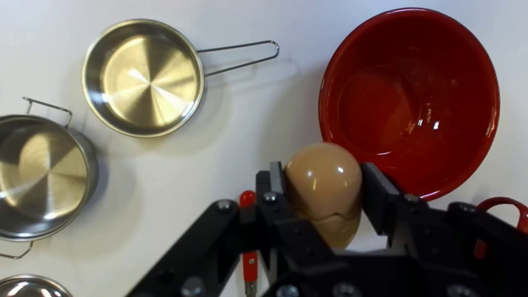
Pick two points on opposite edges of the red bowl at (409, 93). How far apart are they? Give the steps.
Physical size ≈ 14.9 cm
Edges: (338, 47), (490, 145)
Apparent size = √((490 - 338)² + (145 - 47)²) = 181 px
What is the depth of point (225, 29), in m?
0.289
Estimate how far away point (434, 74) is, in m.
0.283
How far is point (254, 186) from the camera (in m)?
0.302
